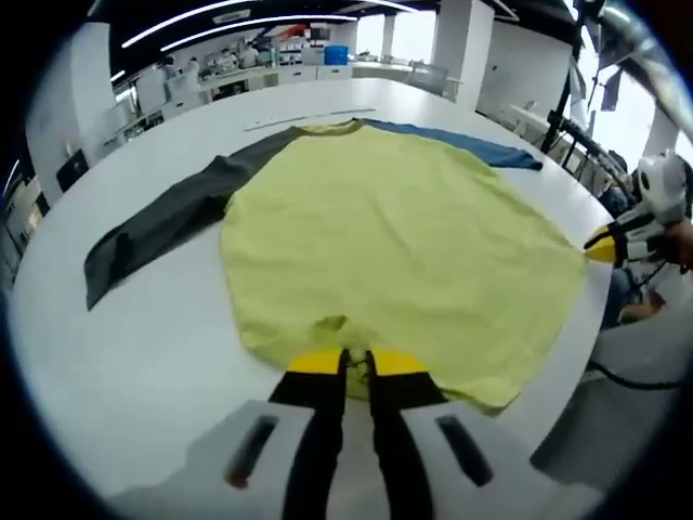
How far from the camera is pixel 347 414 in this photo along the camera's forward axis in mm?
104

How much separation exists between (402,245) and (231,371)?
6.19 inches

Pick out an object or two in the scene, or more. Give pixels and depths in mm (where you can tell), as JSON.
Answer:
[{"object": "blue sleeve", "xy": [456, 143]}, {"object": "dark grey sleeve", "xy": [162, 221], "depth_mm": 185}, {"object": "shirt", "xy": [390, 238], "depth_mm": 187}]

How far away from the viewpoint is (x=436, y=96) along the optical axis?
2.240 ft

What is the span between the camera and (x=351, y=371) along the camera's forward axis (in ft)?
0.38

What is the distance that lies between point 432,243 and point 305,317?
0.12m

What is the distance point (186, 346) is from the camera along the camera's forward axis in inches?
4.68

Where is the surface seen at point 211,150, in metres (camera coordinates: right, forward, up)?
(-0.255, 0.314, 0.186)

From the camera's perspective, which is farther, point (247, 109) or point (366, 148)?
point (247, 109)

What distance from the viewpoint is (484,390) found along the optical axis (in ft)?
0.36

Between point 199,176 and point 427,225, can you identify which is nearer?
point 427,225

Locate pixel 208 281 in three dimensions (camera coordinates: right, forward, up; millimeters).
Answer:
(-118, 155, -21)

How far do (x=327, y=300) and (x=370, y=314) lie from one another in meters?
0.03

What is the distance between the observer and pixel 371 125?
358mm

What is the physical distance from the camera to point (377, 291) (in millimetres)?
155

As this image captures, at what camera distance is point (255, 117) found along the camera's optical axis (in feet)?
1.38

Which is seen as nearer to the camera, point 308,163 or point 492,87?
point 308,163

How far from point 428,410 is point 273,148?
34.1 cm
